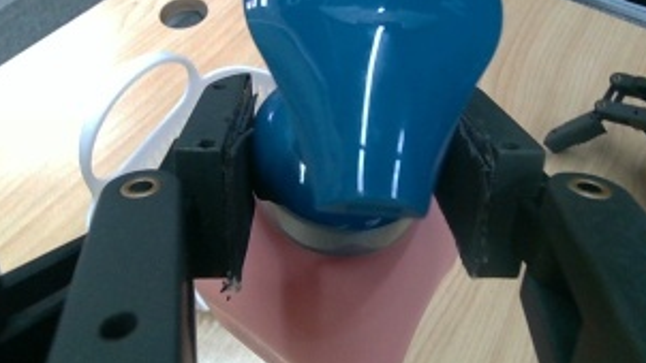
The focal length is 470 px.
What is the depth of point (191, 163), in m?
0.080
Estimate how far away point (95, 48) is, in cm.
44.7
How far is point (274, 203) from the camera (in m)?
0.099
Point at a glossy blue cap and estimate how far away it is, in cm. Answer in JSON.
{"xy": [375, 9], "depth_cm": 7.4}
